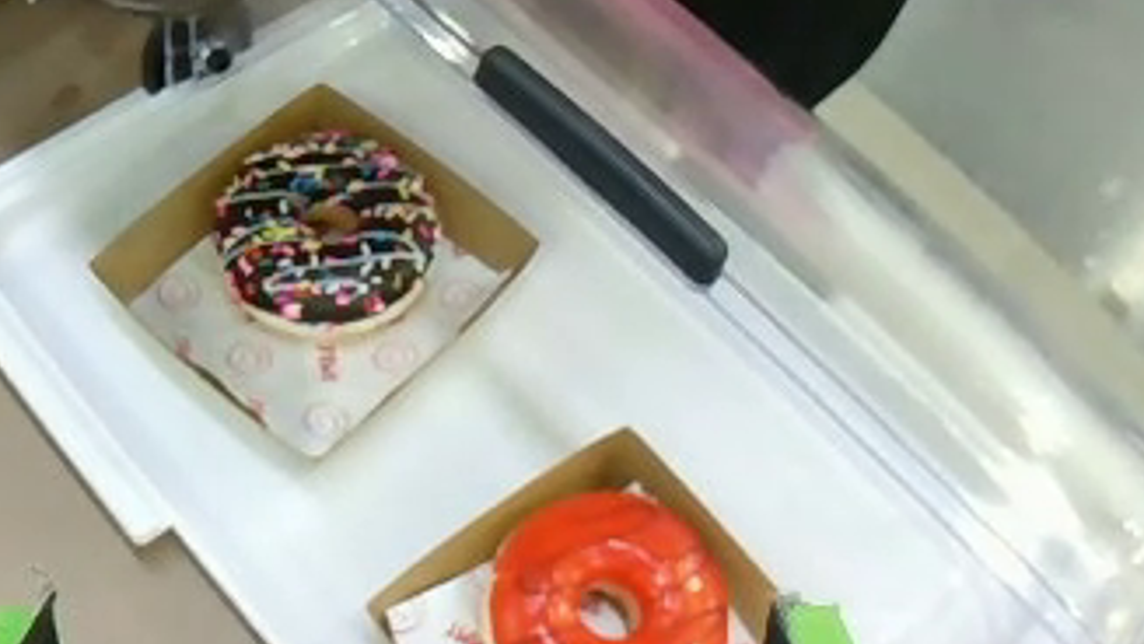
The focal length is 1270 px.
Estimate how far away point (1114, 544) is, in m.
0.483
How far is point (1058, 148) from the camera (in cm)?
189.8
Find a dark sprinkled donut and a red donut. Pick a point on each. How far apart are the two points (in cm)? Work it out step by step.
Dark sprinkled donut: pixel (327, 222), depth: about 52.2 cm
Red donut: pixel (606, 551), depth: about 45.2 cm
Offset in the image plane: about 16.2 cm
Depth offset = 52.2 - 45.2 = 7.0 cm
Total distance = sqrt(offset in the image plane^2 + depth offset^2) = sqrt(16.2^2 + 7.0^2) = 17.6 cm
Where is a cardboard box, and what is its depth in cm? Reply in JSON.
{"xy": [613, 463], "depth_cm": 48.4}
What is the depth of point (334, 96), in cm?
56.4
